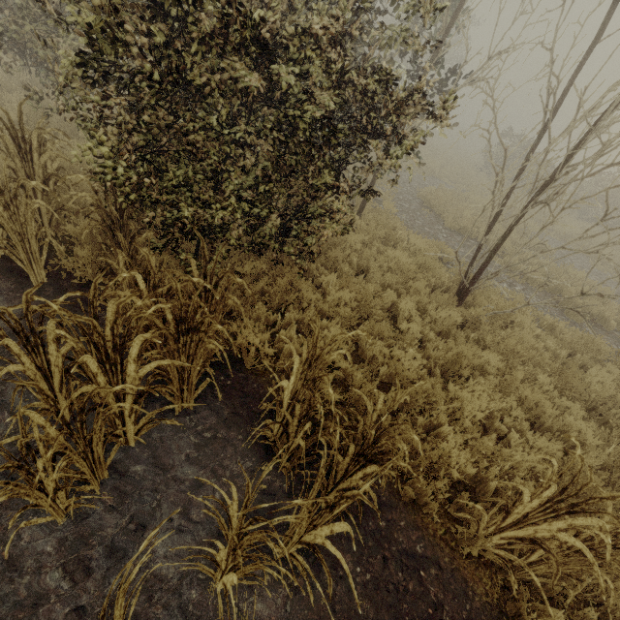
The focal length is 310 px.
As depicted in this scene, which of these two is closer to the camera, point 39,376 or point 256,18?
point 256,18

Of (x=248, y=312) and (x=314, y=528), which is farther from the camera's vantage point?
(x=248, y=312)

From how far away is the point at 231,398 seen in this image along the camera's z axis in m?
3.88

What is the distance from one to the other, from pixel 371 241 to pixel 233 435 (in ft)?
20.0

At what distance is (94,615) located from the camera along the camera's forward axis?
229 centimetres

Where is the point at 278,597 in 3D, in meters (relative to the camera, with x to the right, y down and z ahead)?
(-0.27, 2.45, 2.65)

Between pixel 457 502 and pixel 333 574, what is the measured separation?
1609 mm

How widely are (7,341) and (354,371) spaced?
3.68 meters

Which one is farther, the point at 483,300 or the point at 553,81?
the point at 553,81

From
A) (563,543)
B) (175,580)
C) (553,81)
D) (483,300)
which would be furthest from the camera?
(553,81)

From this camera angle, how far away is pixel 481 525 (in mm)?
3098

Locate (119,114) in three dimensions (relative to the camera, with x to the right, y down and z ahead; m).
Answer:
(-1.99, -2.04, 3.24)

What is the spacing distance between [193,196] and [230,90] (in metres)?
1.41

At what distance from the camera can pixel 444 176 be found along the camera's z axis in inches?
788

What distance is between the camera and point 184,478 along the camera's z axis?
10.2ft

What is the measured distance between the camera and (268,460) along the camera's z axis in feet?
11.3

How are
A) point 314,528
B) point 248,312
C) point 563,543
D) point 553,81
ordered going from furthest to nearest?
point 553,81 → point 248,312 → point 563,543 → point 314,528

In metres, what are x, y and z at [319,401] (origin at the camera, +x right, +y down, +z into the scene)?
(0.07, 0.71, 2.40)

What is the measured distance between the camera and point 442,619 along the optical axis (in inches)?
112

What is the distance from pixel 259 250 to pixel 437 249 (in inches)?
220

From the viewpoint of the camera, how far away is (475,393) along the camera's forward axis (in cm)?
418

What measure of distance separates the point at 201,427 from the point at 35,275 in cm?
317

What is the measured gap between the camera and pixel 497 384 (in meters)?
5.14
